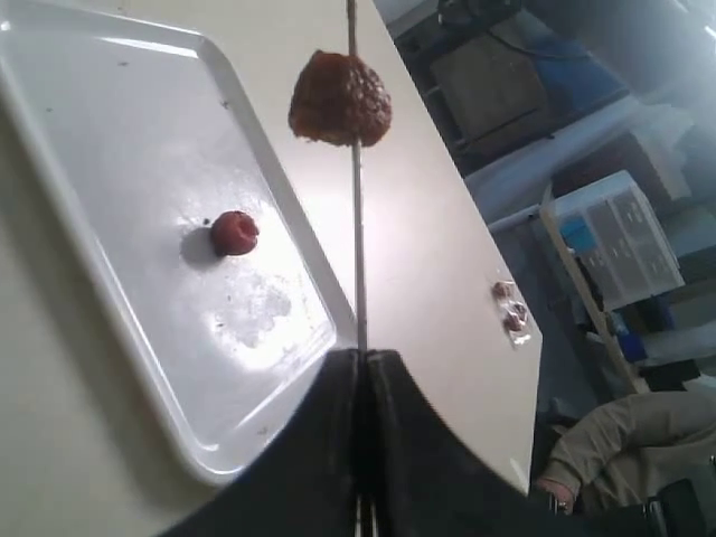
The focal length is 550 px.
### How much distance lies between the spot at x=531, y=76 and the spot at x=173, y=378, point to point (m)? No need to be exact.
around 3.49 metres

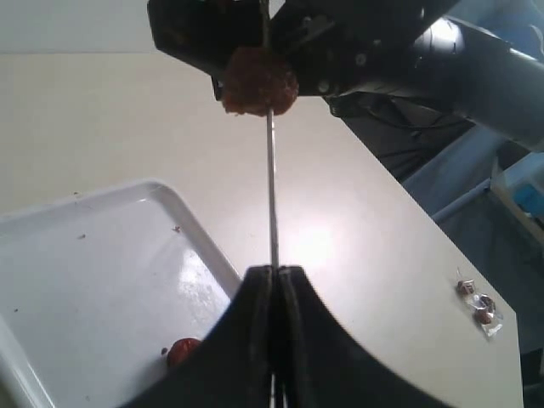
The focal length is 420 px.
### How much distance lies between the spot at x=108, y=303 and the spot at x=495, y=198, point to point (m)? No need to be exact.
around 1.75 metres

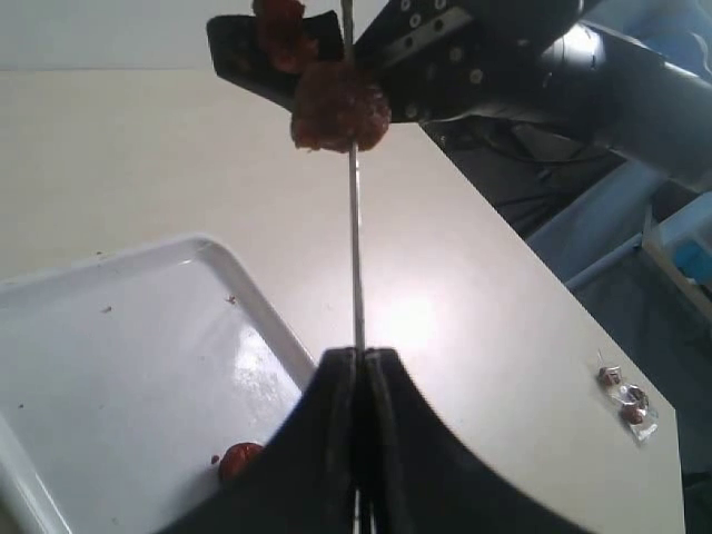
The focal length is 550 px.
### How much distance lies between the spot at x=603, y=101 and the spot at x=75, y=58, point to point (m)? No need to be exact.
around 0.37 metres

